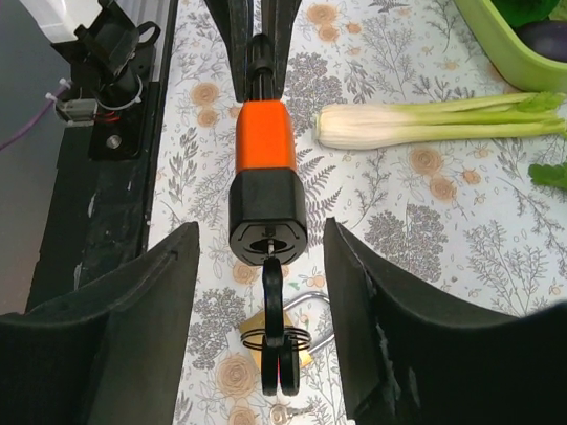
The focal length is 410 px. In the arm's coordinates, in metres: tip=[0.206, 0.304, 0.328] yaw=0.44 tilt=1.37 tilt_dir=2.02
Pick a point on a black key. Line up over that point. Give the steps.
Black key: pixel (274, 289)
Going straight down, the gripper lands at: (261, 231)
Error right in the picture: about 0.006 m
Error up in the picture: about -0.027 m
Picture right, in the arm's axes = (cos(yaw), sin(yaw)) = (cos(0.44), sin(0.44)) = (0.905, 0.426)
Picture up, in the arm's axes = (-sin(yaw), cos(yaw)) = (-0.426, 0.905)
Move = error right * picture right + error up * picture up = 0.006 * (0.905, 0.426) + (-0.027) * (-0.426, 0.905) = (0.017, -0.022) m
Goal = tip + move = (0.206, 0.304) + (0.017, -0.022) = (0.223, 0.282) m
Length of the move = sqrt(0.017^2 + (-0.022)^2) = 0.028 m
Lined up to begin with (within 0.02 m)? 0.028 >= 0.02, so no
